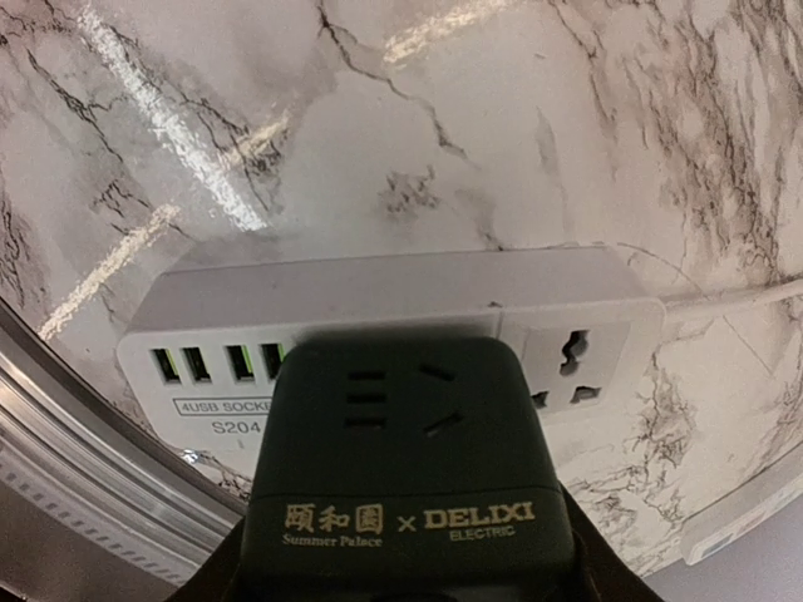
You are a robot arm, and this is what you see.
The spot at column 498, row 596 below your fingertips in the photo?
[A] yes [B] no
A
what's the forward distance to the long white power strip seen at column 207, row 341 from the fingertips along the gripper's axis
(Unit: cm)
2.6 centimeters
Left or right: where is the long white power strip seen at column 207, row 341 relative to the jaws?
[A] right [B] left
B
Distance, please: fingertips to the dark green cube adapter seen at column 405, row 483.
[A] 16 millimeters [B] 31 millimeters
B
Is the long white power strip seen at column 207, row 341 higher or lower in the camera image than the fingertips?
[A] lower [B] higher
B
